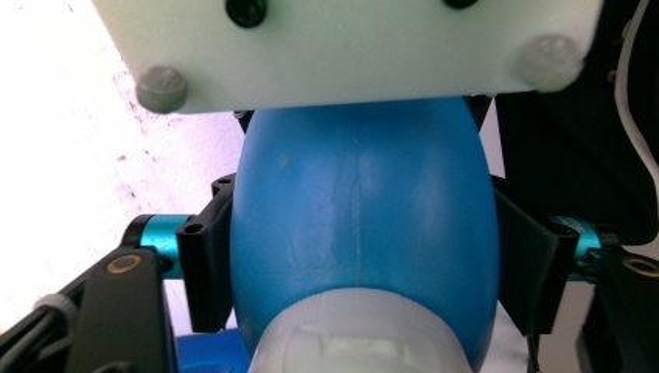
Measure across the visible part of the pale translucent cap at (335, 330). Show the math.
Real span ≈ 3.4 cm
Edges: (266, 330), (451, 330)
Span in the image = 451 - 266 = 185 px
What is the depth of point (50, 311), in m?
0.063
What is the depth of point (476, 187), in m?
0.073
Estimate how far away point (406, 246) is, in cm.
6.7
